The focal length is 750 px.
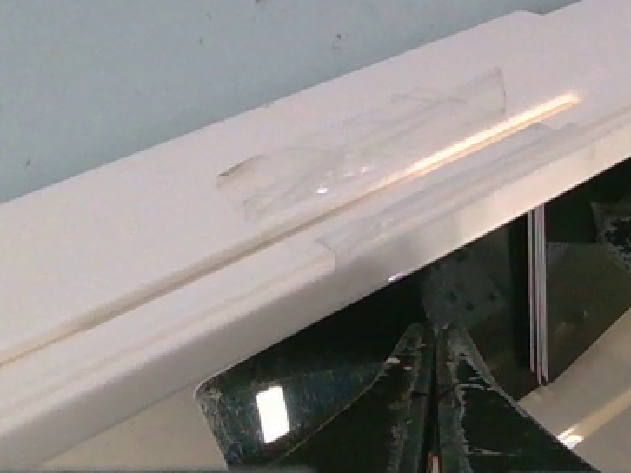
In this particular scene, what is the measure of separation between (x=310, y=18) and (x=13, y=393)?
0.089m

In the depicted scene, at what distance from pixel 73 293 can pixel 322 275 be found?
3.3cm

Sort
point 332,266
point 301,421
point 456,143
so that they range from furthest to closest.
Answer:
point 301,421, point 456,143, point 332,266

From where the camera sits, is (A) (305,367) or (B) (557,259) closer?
(A) (305,367)

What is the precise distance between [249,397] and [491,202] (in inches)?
2.21

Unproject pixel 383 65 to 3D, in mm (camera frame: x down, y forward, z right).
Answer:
(-35, 153, 14)

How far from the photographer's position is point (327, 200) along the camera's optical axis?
0.347 ft

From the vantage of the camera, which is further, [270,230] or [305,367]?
[305,367]

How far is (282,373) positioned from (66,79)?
0.197 ft

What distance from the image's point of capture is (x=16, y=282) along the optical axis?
10.8 centimetres

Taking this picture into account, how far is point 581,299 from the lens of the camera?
175mm

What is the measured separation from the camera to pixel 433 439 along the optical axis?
94 mm

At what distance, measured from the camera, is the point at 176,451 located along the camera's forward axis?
0.498ft

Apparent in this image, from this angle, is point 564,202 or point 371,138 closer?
point 371,138

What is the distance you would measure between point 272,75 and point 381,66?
0.075 feet

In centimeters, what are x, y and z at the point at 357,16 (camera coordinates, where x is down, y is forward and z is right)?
(-4.4, 15.0, 0.9)

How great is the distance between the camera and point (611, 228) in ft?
0.485

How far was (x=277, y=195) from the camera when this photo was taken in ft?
0.366

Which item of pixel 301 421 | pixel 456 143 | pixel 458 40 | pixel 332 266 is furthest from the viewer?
pixel 458 40

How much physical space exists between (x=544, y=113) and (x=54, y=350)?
0.078 metres

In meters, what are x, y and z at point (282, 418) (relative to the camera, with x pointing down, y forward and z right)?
(0.032, 0.133, -0.005)

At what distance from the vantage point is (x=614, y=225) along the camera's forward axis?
0.146 m

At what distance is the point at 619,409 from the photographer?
171 millimetres
